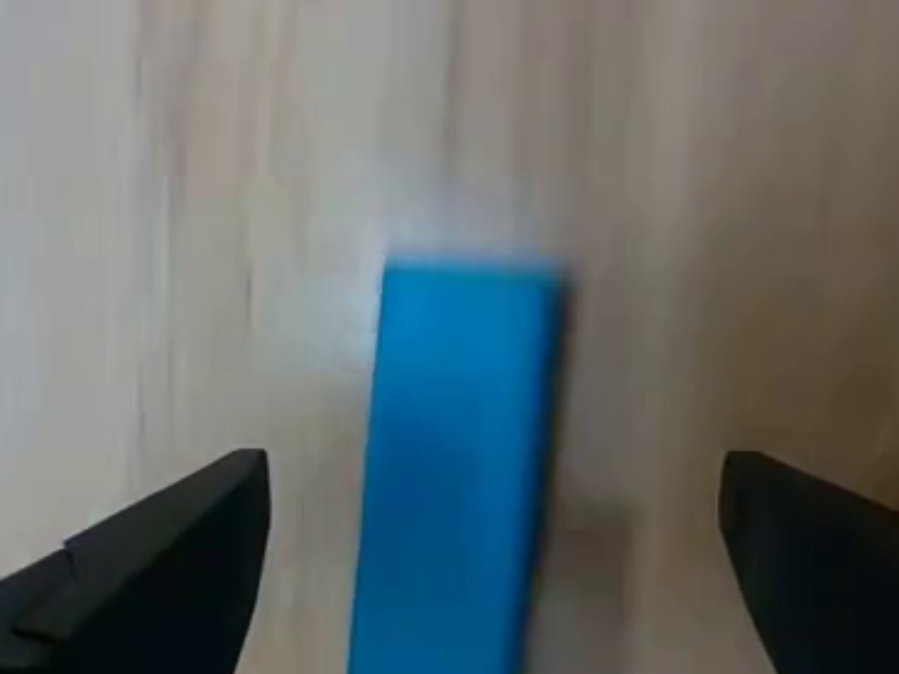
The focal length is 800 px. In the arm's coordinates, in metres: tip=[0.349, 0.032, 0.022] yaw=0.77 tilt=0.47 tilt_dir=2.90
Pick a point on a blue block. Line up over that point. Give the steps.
Blue block: pixel (466, 319)
Spot straight below the gripper: (502, 488)
Error right in the picture: about -0.004 m
Error up in the picture: about 0.023 m
Picture right, in the arm's axes = (cos(yaw), sin(yaw)) = (cos(0.77), sin(0.77)) = (0.718, 0.696)
Picture up, in the arm's axes = (-sin(yaw), cos(yaw)) = (-0.696, 0.718)
Move = error right * picture right + error up * picture up = -0.004 * (0.718, 0.696) + 0.023 * (-0.696, 0.718) = (-0.019, 0.014) m
Goal = tip + move = (0.349, 0.032) + (-0.019, 0.014) = (0.330, 0.046) m
Distance to move = sqrt((-0.019)^2 + 0.014^2) = 0.024 m
Lined up to begin with (within 0.02 m)? 0.024 >= 0.02, so no
